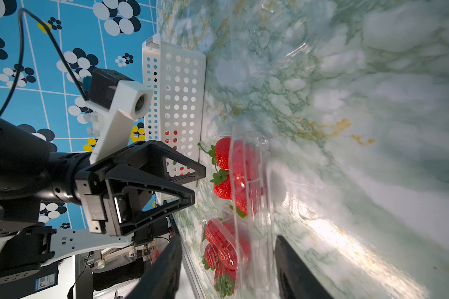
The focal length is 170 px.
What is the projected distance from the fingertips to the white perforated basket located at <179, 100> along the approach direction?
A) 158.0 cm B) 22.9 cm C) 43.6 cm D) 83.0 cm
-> B) 22.9 cm
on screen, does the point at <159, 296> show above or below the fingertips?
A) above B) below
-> B) below
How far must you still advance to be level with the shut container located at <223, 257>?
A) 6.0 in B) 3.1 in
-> B) 3.1 in
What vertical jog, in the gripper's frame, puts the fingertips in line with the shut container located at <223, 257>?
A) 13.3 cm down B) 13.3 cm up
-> A) 13.3 cm down
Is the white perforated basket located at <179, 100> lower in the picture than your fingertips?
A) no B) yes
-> A) no
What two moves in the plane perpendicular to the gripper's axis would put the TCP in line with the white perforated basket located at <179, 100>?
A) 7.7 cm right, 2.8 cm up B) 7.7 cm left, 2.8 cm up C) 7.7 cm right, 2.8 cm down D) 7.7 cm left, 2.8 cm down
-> B) 7.7 cm left, 2.8 cm up
